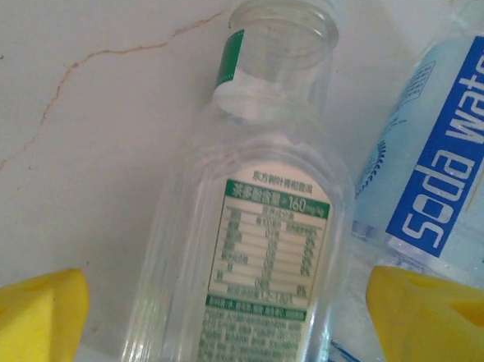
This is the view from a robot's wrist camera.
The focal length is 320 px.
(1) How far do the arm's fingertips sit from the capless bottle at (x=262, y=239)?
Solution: Approximately 0.9 in
